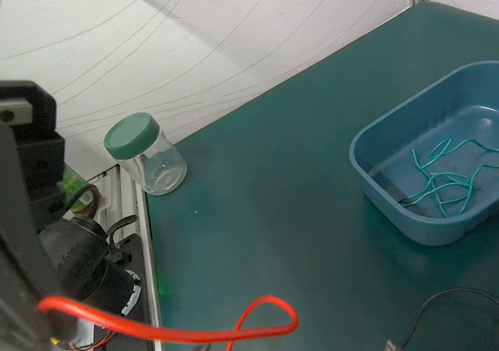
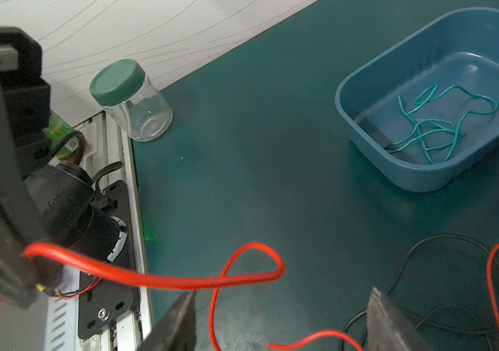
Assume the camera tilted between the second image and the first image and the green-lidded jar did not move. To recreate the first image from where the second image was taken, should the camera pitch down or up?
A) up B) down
A
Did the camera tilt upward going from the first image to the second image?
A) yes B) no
B
